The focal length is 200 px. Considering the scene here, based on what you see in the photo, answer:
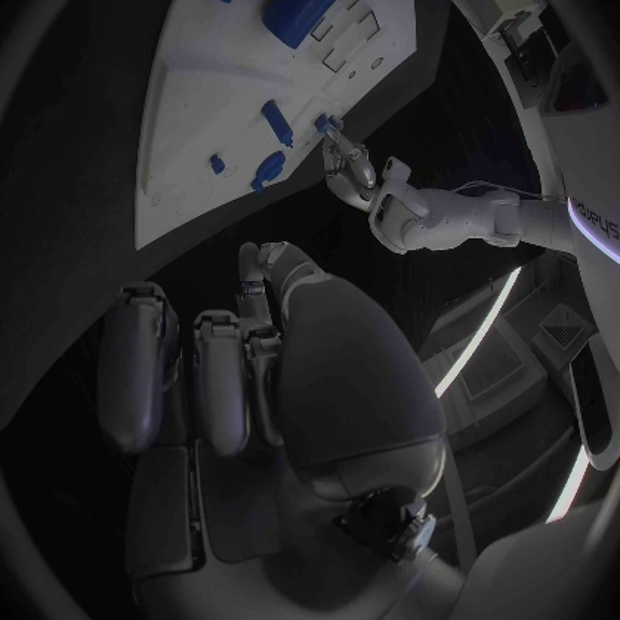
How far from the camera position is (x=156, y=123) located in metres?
0.088

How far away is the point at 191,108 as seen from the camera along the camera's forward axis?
10.2cm

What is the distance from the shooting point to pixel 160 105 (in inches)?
3.13

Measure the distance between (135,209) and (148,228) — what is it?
0.140 ft

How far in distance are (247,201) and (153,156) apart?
1.105ft

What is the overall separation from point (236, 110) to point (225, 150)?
0.050 metres

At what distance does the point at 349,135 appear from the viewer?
49.0 cm

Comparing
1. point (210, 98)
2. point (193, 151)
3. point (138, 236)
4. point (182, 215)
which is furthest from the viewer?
point (182, 215)

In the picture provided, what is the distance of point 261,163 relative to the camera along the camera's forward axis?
29.9 centimetres

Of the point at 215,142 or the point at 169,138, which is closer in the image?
the point at 169,138

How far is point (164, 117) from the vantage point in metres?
0.090

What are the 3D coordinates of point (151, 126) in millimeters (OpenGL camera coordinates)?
(-113, 106, -90)

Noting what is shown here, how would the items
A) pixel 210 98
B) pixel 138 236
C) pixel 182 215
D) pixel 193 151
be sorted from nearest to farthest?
1. pixel 210 98
2. pixel 193 151
3. pixel 138 236
4. pixel 182 215

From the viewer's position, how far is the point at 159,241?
10.08 inches

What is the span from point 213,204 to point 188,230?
0.219ft

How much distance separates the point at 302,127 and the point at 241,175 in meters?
0.120

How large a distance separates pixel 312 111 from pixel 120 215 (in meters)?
0.287

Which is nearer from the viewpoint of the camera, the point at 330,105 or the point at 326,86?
the point at 326,86

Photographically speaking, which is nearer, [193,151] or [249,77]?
[249,77]

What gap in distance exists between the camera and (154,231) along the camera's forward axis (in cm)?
21.1

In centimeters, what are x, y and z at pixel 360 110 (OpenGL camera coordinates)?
(12.5, 37.1, -36.9)

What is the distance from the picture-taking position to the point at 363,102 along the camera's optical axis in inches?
13.28

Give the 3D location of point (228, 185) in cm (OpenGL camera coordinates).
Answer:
(-13.0, 16.1, -28.1)
